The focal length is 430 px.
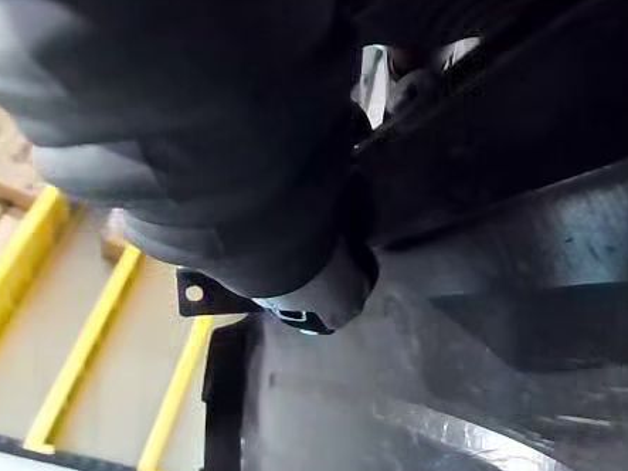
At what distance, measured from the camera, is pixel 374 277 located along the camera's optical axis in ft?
0.316

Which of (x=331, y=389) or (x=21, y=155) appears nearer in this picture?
(x=331, y=389)

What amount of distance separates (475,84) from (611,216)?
0.106ft

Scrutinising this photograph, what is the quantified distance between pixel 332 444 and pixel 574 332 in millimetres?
98

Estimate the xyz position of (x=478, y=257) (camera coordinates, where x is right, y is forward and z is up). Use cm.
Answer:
(3.6, 9.2, -0.5)

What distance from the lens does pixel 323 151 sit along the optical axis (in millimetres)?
63

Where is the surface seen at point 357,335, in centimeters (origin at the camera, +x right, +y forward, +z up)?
(1.4, 13.5, -3.2)

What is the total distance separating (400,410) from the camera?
0.116 meters

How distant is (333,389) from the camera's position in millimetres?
143

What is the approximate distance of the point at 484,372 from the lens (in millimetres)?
92

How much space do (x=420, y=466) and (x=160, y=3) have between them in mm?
111

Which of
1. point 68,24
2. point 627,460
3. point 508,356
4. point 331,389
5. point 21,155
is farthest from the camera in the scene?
point 21,155

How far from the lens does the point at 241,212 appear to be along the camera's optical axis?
2.38 inches

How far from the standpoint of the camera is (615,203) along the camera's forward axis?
0.070m

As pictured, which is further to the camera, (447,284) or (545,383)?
(447,284)

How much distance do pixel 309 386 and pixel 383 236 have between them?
0.452 ft

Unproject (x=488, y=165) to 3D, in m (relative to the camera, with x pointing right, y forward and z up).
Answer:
(0.033, 0.082, 0.013)

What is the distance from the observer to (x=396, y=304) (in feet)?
0.392

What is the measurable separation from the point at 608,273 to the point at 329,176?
51 millimetres

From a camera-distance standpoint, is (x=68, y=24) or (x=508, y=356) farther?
(x=508, y=356)

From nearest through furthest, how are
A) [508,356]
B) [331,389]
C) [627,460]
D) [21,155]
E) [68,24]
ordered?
[68,24] → [627,460] → [508,356] → [331,389] → [21,155]

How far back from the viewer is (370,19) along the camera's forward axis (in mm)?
73

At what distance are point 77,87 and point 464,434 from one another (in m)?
0.098
